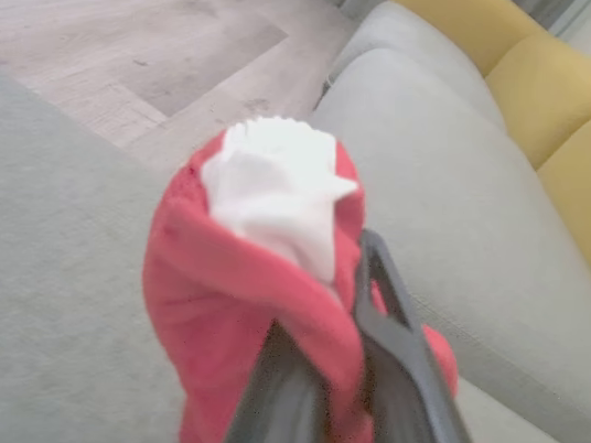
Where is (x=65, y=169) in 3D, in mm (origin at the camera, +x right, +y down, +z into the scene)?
(-127, -29, 311)

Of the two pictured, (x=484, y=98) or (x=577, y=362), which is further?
(x=484, y=98)

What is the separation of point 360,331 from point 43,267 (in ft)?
0.676

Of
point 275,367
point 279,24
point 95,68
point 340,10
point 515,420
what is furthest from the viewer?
point 340,10

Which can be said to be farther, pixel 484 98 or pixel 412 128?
pixel 484 98

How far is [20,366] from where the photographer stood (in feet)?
0.683

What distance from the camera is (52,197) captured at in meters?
0.284

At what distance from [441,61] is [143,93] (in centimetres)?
98.9

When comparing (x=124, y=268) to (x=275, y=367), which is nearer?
(x=275, y=367)

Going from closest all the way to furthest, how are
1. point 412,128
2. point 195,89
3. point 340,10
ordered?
point 412,128 → point 195,89 → point 340,10

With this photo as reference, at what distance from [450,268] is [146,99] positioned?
863 millimetres

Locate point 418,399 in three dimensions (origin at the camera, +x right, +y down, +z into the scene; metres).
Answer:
(0.015, 0.022, 0.067)

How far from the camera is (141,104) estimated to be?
1185 mm

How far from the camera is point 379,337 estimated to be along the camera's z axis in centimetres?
7.7

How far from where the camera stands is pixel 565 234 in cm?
99.2

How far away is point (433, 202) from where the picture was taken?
0.676m

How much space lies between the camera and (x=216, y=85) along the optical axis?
58.03 inches

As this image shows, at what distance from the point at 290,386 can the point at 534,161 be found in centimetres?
171.4

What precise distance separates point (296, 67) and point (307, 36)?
480 mm

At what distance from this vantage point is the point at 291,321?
7.7cm

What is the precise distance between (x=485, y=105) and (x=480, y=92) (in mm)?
174

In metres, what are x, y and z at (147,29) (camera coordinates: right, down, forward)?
(-0.401, -0.523, 1.483)

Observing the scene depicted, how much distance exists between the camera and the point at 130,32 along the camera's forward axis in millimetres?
1398
